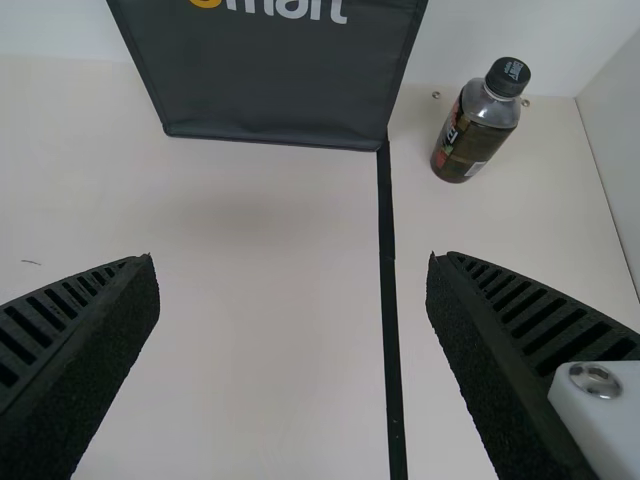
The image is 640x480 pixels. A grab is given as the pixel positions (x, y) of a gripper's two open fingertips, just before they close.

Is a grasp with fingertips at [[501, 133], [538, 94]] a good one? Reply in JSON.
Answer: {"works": false, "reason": "slips"}

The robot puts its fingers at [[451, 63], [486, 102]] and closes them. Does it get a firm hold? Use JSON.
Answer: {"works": false, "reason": "finger_hits_object"}

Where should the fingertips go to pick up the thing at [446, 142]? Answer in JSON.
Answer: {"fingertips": [[460, 82], [537, 108]]}

